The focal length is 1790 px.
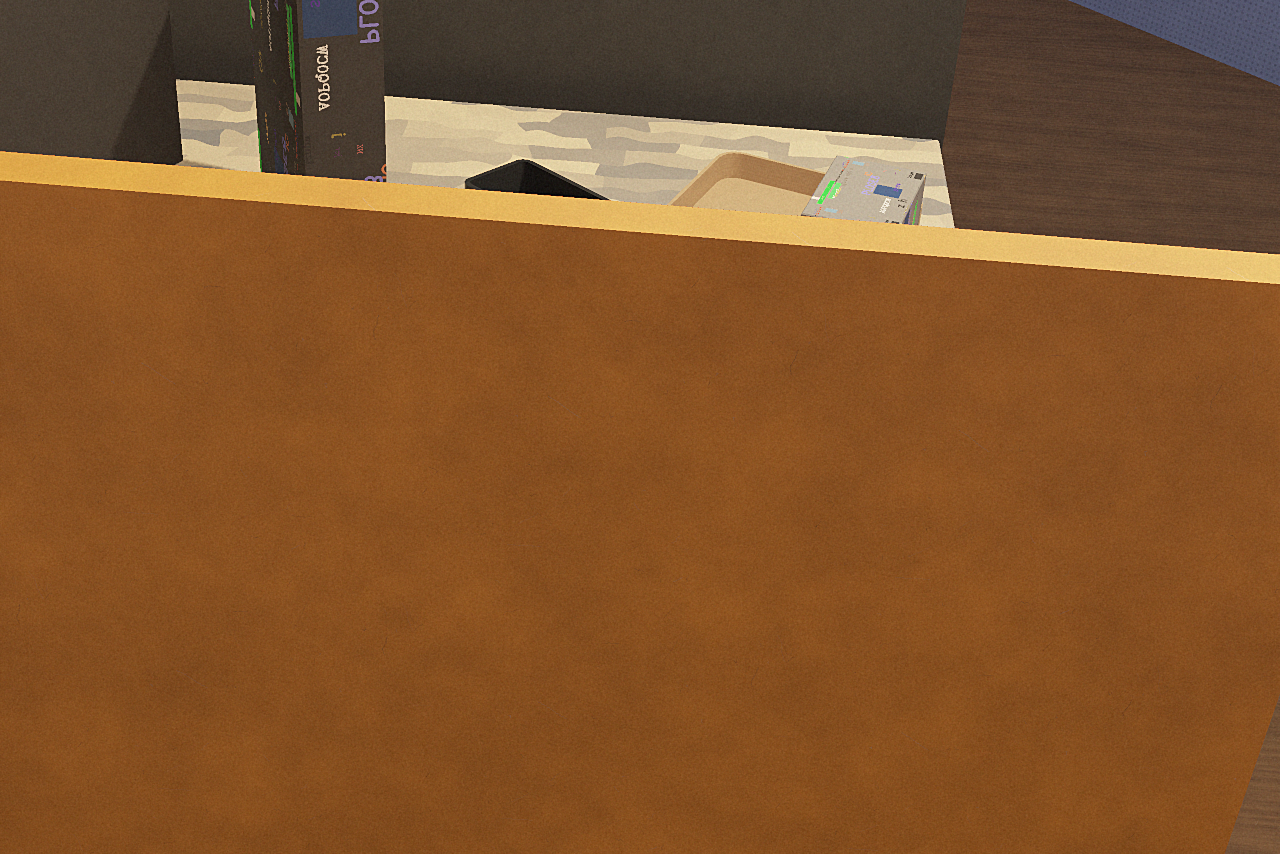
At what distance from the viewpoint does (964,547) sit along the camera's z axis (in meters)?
0.618

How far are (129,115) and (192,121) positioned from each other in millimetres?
317

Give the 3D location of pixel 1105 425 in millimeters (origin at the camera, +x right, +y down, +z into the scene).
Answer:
(153, 0, 586)

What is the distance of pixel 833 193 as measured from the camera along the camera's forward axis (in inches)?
44.60

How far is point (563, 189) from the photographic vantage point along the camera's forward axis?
139.4 cm

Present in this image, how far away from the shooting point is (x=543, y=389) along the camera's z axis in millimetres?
592

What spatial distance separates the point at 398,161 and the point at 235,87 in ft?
0.689

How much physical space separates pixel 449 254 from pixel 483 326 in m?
0.028

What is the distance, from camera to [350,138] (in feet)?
4.045

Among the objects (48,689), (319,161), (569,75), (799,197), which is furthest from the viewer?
(569,75)

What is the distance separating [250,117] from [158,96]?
1.003ft

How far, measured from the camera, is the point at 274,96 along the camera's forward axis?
130.7 cm

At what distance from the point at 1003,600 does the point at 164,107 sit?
84.2cm

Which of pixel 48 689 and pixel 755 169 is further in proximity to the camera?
pixel 755 169

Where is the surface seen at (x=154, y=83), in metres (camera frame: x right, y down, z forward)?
(-0.340, -0.241, 1.251)

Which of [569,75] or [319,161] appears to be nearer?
[319,161]

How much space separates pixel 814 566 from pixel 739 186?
908 mm

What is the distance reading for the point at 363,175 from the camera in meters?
1.252

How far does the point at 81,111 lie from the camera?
1.194 m

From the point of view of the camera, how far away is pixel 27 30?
1128 millimetres

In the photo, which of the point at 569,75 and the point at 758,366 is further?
the point at 569,75

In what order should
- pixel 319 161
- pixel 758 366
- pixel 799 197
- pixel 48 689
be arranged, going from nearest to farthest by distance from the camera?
1. pixel 758 366
2. pixel 48 689
3. pixel 319 161
4. pixel 799 197

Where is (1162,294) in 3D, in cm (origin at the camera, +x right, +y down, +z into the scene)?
(16.3, -4.1, 55.8)
